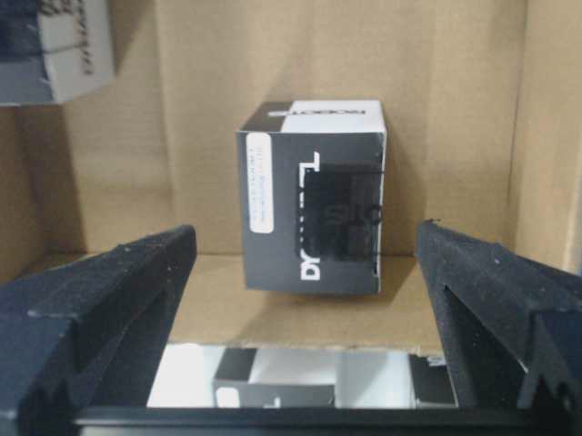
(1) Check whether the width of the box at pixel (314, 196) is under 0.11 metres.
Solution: Yep
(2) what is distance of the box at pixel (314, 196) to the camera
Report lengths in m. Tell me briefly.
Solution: Around 0.193 metres.
